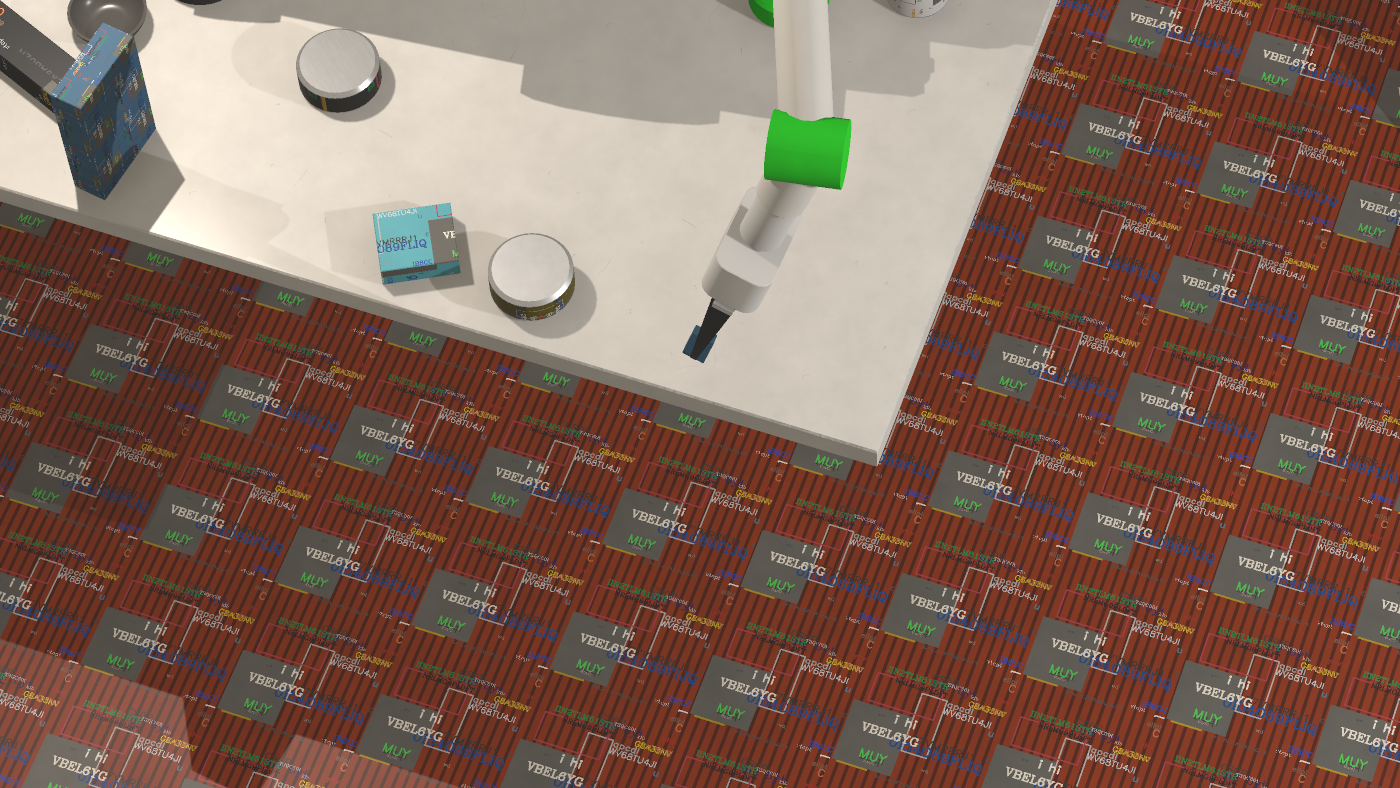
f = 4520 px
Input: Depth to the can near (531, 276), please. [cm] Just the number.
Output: 445
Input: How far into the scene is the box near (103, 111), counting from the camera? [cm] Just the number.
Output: 445
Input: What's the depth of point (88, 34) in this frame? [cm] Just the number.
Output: 464
